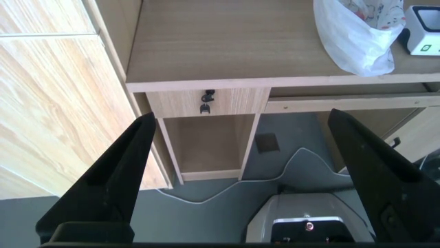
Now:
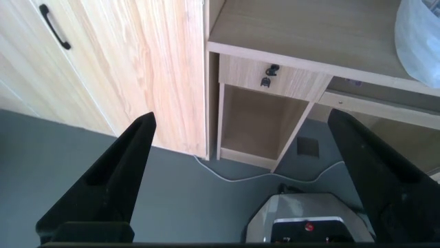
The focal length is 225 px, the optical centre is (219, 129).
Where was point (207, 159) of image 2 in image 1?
[170, 188]
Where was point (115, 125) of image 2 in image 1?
[49, 186]
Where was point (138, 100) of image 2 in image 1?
[67, 156]
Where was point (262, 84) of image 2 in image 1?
[201, 111]
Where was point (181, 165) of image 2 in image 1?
[144, 203]
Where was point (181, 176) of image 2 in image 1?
[147, 215]
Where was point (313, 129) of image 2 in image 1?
[267, 124]
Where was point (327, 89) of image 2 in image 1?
[269, 99]
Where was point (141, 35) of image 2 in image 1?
[41, 93]
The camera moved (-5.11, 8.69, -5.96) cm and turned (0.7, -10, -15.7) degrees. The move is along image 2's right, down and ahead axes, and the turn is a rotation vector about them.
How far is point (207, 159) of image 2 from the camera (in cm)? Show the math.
Match in image 1: (170, 188)
Lens distortion: small
Corrected for the turn = (170, 188) rotated by (-0.7, 10, 15.7) degrees = (195, 179)
Shift in y = 179 - 159 = 20 px
Pixels from centre = 179 - 129 = 50 px
Depth = (focal length * move down - pixels from centre * move ahead) / shift = (225 * 8.69 - 50 * (-5.96)) / 20 = (1955.25 - (-298)) / 20 = 2253.25 / 20 = 112.7 cm
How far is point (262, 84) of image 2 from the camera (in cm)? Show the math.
Match in image 1: (201, 111)
Lens distortion: small
Corrected for the turn = (201, 111) rotated by (-0.7, 10, 15.7) degrees = (245, 115)
Shift in y = 115 - 84 = 31 px
Pixels from centre = 115 - 129 = -14 px
Depth = (focal length * move down - pixels from centre * move ahead) / shift = (225 * 8.69 - (-14) * (-5.96)) / 31 = (1955.25 - 83.44) / 31 = 1871.81 / 31 = 60.4 cm
